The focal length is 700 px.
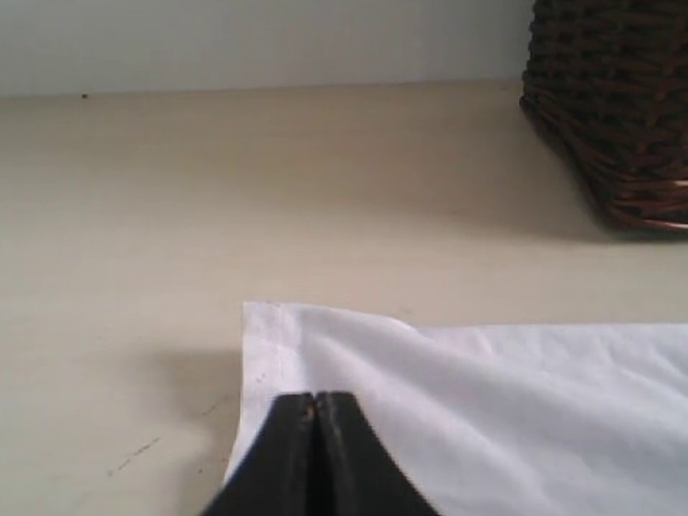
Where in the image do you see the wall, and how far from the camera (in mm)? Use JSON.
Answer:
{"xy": [183, 19], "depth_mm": 642}

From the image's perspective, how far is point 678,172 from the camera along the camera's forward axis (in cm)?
42.4

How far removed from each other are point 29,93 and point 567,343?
56.7 cm

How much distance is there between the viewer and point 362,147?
1.857 feet

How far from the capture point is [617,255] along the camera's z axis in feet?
1.425

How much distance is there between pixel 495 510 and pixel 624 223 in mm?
234

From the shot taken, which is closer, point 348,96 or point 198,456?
point 198,456

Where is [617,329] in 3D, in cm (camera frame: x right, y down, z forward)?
(13.2, 3.5, 35.2)

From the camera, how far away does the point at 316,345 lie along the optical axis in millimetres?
358

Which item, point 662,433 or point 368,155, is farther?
point 368,155

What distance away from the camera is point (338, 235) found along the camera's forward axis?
45.8 centimetres

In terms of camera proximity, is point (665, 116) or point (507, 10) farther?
point (507, 10)

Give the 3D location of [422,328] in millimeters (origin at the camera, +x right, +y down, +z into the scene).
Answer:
(39, 35, 352)

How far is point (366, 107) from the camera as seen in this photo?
632mm

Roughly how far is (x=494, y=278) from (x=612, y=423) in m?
0.130

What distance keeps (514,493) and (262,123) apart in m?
0.415

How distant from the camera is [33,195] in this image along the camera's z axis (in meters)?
0.508

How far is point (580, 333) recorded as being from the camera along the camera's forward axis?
352mm
